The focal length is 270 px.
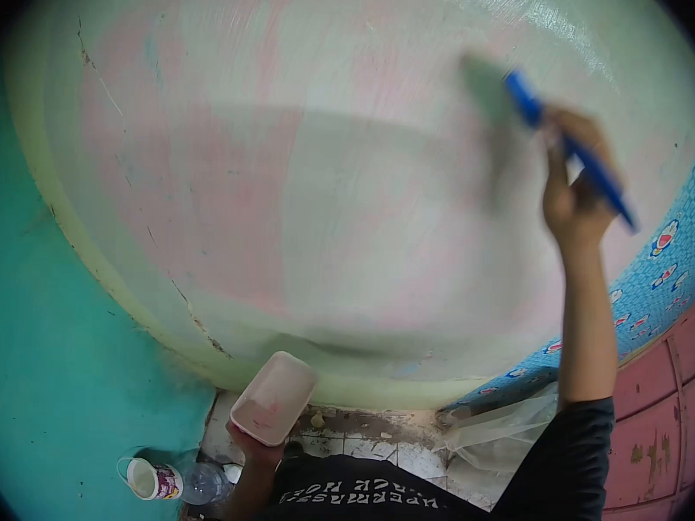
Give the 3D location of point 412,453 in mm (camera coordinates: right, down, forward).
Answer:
(374, 1100, 1201)

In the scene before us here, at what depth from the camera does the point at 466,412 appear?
44.91 inches

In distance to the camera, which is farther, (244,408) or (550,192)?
(244,408)

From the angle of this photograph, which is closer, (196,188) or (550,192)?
(550,192)

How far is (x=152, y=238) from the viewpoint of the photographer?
40.1 centimetres

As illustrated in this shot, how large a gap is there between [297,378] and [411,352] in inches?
12.83

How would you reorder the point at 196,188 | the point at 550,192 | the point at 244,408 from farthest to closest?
the point at 244,408, the point at 196,188, the point at 550,192

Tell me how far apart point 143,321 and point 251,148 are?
0.858 metres

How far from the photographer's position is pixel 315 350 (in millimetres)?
717

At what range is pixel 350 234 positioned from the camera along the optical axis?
1.227 ft

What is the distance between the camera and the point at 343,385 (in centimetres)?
97.4

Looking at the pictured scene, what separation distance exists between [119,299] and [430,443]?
1.670 meters

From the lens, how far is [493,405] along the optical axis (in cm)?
137.5

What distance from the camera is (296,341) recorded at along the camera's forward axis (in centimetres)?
69.0

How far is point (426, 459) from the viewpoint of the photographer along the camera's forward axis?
1181 millimetres

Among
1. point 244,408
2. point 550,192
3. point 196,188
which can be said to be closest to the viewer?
point 550,192

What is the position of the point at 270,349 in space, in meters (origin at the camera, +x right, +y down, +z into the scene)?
(-0.229, 0.264, 0.744)

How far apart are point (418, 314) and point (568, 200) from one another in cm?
41.6

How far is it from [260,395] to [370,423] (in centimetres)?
110.9

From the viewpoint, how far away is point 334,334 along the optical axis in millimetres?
623

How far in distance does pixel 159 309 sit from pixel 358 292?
734 millimetres

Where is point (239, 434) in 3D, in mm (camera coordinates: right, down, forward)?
(-202, 322, 390)
